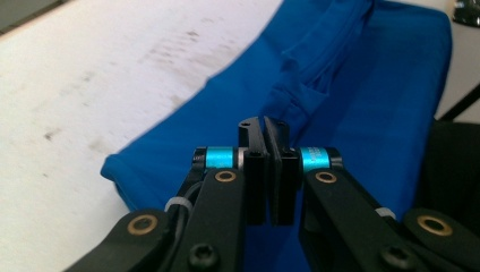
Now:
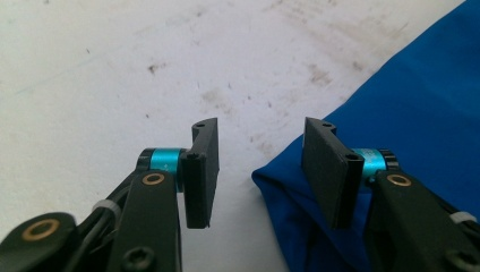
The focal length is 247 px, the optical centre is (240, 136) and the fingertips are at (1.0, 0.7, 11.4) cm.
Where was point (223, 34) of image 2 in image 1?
[106, 91]
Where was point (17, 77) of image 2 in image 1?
out of view
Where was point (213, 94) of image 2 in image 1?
[97, 142]
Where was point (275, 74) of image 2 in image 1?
[146, 112]
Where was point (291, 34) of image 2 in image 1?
[160, 76]
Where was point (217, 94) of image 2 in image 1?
[100, 141]
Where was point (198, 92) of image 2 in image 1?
[86, 144]
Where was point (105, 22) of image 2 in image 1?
[6, 107]
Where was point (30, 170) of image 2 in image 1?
out of view
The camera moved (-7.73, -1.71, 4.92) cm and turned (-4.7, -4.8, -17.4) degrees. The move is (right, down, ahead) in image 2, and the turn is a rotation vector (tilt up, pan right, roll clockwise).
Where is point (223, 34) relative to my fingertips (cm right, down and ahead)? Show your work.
In image 1: (106, 91)
Lens distortion: small
With the camera's turn undone = (106, 91) rotated by (4.7, 4.8, 17.4) degrees = (151, 37)
Disparity in x = 151 - 223 = -72 px
Pixels from centre = 151 - 240 = -89 px
Depth = (focal length * move right - pixels from centre * move ahead) / disparity = (247 * (-7.73) - (-89) * 4.92) / (-72) = (-1909.31 - (-437.88)) / (-72) = -1471.43 / (-72) = 20.4 cm
Right of the camera = (x - centre x) * depth / focal length = (223 - 240) * 20.4 / 247 = -1.4 cm
Down from the camera = (y - centre y) * depth / focal length = (34 - 136) * 20.4 / 247 = -8.4 cm
Offset = (right, down, depth) - fingertips = (-1.4, -8.4, 20.4) - (1.0, 0.7, 11.4) = (-2.4, -9.1, 9.0) cm
Is that point where the fingertips would close? no
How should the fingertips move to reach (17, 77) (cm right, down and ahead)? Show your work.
In image 1: out of view, so can't triangulate
Depth by eye ~ 17.2 cm
Right of the camera ~ -15.7 cm
Down from the camera ~ -4.1 cm
Offset = (right, down, depth) - fingertips = (-15.7, -4.1, 17.2) - (1.0, 0.7, 11.4) = (-16.7, -4.8, 5.8) cm
Is that point where the fingertips would close? no
